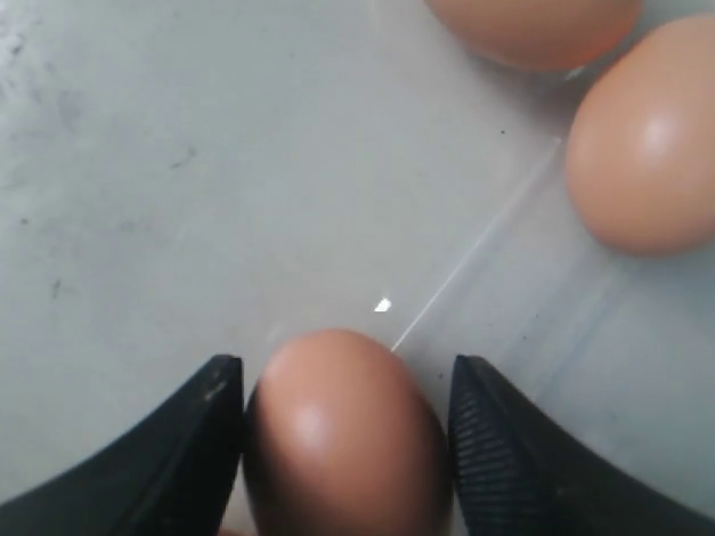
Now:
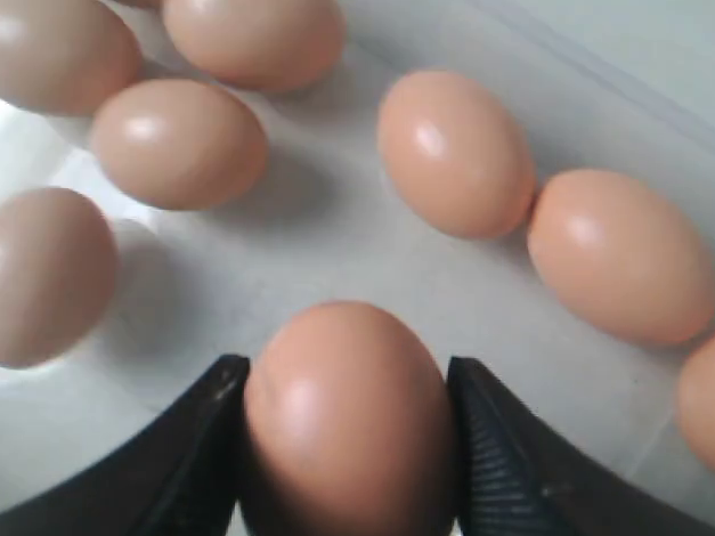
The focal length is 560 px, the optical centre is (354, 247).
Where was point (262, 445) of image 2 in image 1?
moved
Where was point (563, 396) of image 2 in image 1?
[493, 223]
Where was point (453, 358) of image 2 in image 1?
on the gripper
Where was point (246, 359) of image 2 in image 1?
on the gripper
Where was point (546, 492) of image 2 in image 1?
on the gripper
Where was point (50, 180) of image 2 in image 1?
out of view
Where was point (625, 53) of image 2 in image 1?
out of view
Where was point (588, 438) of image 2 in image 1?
[512, 276]
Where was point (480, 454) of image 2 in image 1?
on the gripper
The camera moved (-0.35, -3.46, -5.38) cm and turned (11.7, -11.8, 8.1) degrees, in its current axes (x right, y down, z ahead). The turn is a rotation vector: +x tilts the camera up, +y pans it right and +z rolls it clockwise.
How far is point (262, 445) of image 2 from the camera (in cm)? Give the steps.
Match in image 1: it moved, so can't triangulate
Depth ≈ 9.3 cm
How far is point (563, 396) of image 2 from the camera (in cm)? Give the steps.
Match in image 1: (493, 223)
Lens distortion: small
Without the rotation = (493, 223) rotated by (-11.7, 11.8, -8.1) degrees = (629, 311)
Disparity in y = 311 - 396 = -85 px
Pixels from centre = 311 - 247 = 64 px
Depth = (focal length · move down - pixels from centre · move ahead) / disparity = (560 · (-3.46) - 64 · (-5.38)) / (-85) = (-1937.6 - (-344.32)) / (-85) = -1593.28 / (-85) = 18.7 cm
